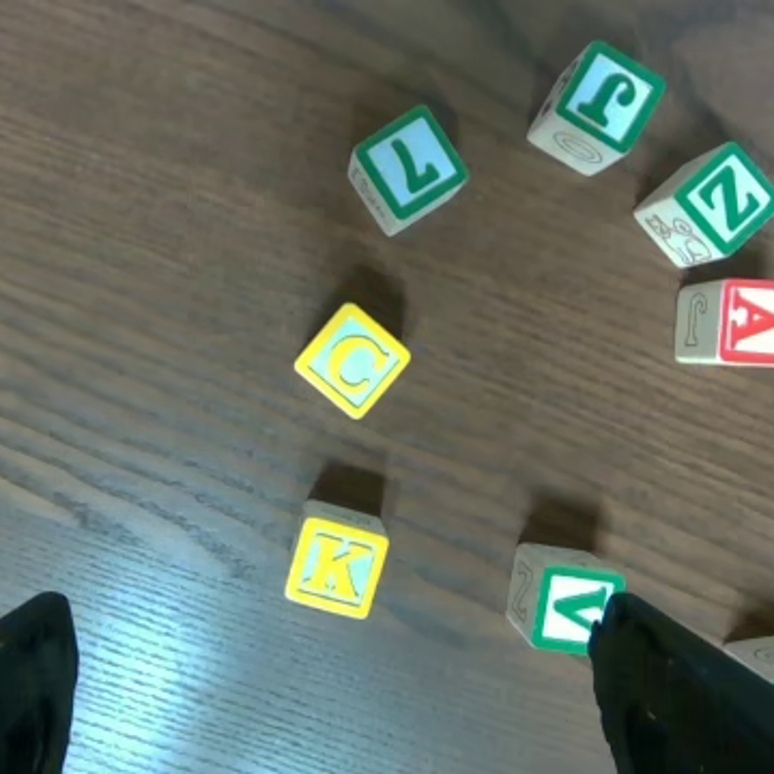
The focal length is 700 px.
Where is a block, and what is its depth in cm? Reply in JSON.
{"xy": [594, 115], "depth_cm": 24.0}
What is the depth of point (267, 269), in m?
0.267
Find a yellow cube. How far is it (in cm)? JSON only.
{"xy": [355, 357], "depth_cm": 23.9}
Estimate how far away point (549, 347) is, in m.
0.273
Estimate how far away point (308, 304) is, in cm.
26.8
